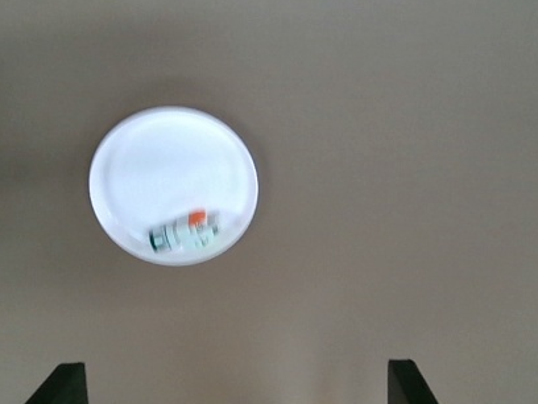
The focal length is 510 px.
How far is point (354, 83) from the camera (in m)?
0.56
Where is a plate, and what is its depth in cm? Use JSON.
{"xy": [173, 174], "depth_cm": 57.1}
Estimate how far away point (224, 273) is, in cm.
62.9
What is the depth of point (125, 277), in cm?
61.9
